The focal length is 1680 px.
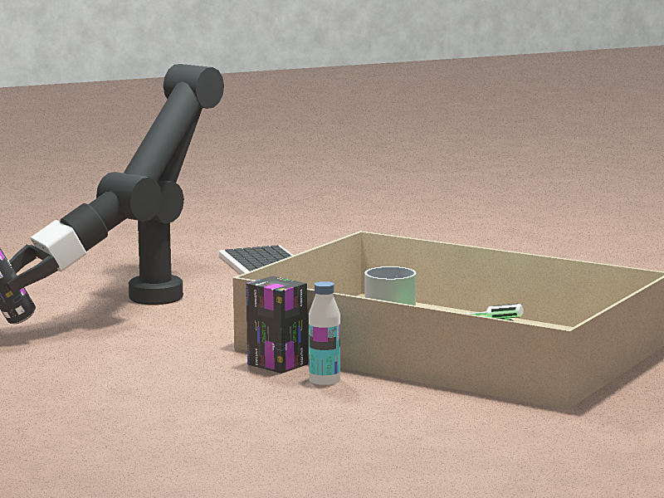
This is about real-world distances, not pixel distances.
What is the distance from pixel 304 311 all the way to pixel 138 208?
37.8 centimetres

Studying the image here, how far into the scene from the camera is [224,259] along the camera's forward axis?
335.5cm

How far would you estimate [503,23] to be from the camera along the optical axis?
660.9cm

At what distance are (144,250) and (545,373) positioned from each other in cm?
88.4

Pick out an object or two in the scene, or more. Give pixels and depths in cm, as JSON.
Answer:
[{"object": "bottle", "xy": [324, 336], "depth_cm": 256.5}]

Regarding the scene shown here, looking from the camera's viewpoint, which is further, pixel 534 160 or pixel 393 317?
pixel 534 160

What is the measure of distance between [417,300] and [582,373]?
1.936 ft

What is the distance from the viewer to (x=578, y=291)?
285.6 cm

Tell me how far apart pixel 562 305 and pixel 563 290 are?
0.025 metres

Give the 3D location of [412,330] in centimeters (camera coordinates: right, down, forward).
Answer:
(12.3, 12.6, 258.1)

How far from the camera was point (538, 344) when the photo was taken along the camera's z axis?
97.15 inches

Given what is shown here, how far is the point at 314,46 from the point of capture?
6289 mm

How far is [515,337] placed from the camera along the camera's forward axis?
2.485m

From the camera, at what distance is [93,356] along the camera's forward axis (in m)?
2.734

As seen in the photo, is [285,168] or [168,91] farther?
[285,168]

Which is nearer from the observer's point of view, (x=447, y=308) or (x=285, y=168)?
(x=447, y=308)

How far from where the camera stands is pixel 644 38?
6903mm

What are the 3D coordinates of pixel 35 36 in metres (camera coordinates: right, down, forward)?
(-1.030, -0.739, 5.834)
